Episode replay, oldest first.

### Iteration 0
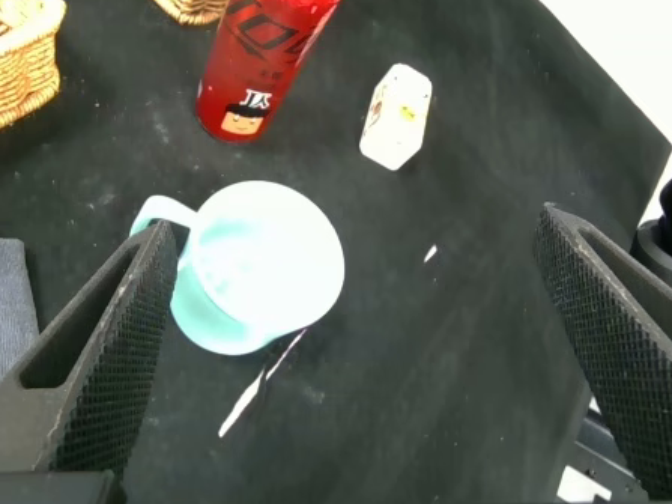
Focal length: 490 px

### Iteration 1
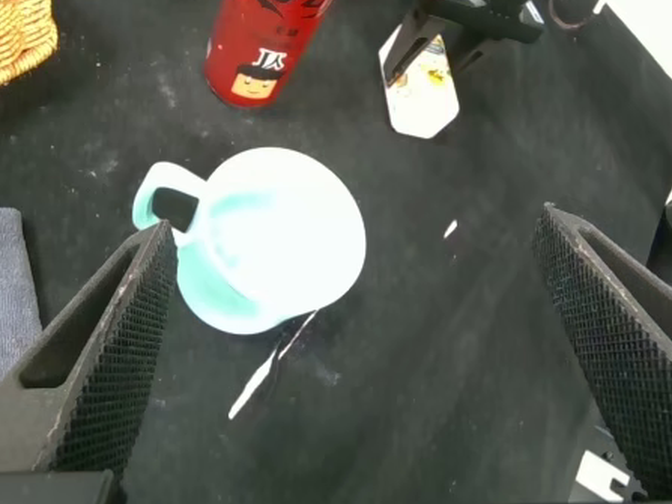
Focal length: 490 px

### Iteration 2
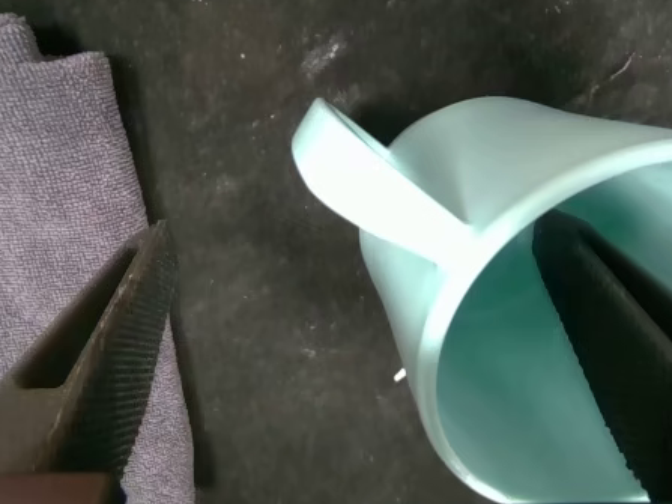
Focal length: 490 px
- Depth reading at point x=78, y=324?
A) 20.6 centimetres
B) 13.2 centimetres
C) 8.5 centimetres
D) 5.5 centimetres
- C) 8.5 centimetres
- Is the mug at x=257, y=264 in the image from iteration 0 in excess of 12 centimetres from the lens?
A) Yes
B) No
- A) Yes
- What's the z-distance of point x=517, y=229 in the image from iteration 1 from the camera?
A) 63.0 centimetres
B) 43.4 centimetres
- B) 43.4 centimetres
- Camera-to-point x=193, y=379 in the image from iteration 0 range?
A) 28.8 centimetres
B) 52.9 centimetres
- A) 28.8 centimetres
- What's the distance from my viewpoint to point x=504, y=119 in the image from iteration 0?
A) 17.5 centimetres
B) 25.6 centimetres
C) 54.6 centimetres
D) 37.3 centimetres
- C) 54.6 centimetres
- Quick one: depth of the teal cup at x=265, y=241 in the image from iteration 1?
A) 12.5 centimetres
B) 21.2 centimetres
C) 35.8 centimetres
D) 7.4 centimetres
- B) 21.2 centimetres
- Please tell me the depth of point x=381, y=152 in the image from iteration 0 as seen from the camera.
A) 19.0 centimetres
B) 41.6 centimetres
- B) 41.6 centimetres
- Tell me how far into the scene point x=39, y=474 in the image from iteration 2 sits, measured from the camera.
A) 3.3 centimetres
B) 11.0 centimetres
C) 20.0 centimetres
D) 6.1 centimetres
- D) 6.1 centimetres
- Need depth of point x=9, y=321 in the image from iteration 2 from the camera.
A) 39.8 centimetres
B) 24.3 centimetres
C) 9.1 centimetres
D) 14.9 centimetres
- D) 14.9 centimetres
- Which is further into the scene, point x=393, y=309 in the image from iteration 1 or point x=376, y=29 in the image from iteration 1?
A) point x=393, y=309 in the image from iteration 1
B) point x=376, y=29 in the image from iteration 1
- B) point x=376, y=29 in the image from iteration 1
